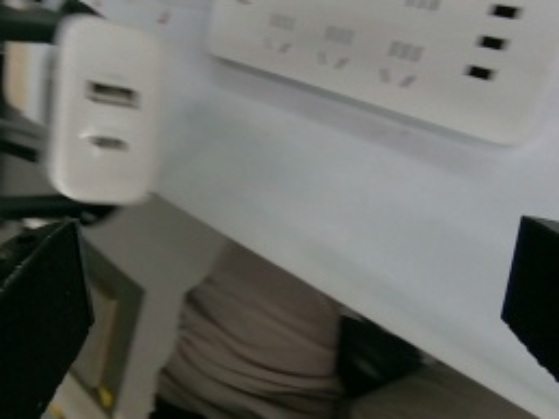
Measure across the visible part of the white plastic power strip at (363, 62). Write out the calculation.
Actual span ~ 17.7 cm
Edge pixels: (244, 62), (555, 62)
Span in pixels = 555 - 244 = 311 px
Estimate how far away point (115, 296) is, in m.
1.615
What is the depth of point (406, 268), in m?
0.295
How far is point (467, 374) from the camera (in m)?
0.280
